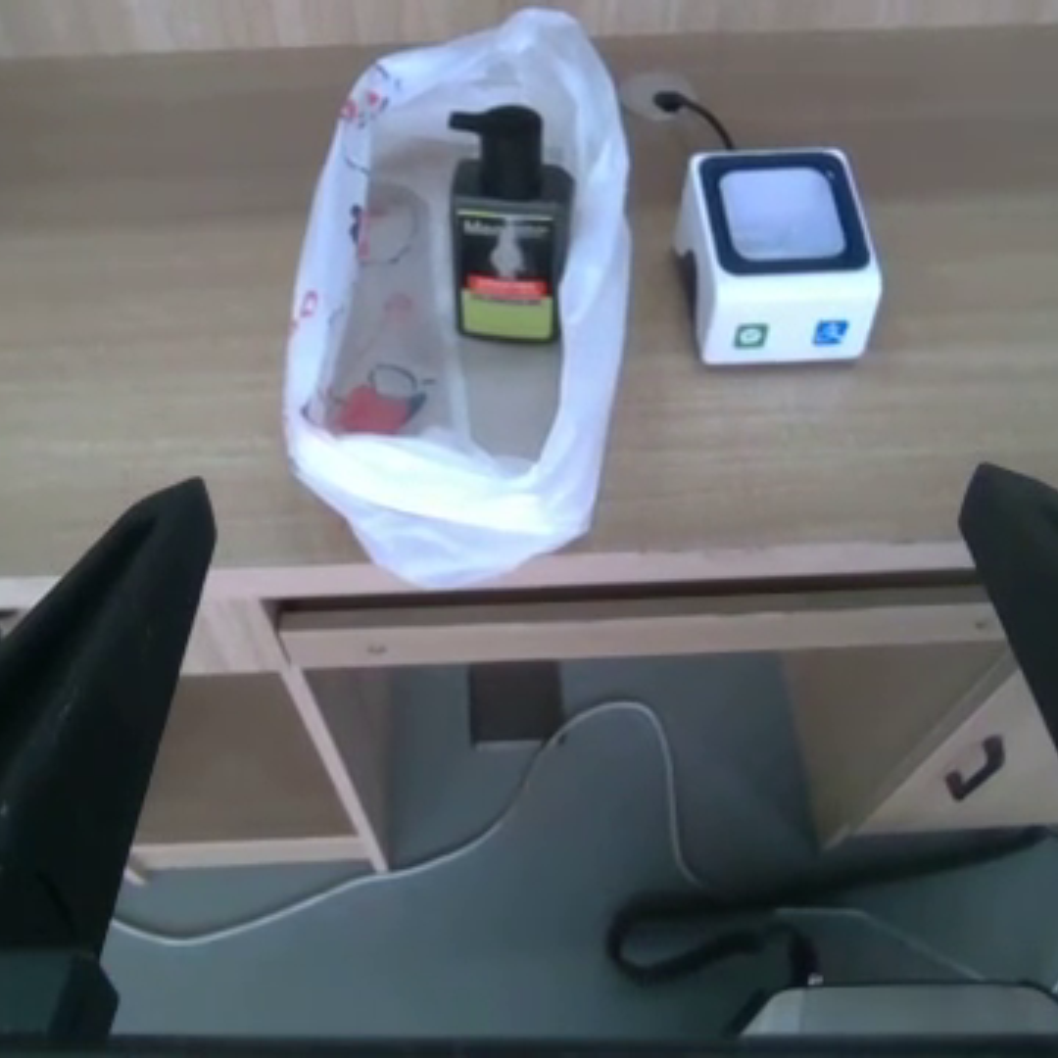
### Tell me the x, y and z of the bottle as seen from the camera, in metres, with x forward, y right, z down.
(0.492, 0.011, -0.178)

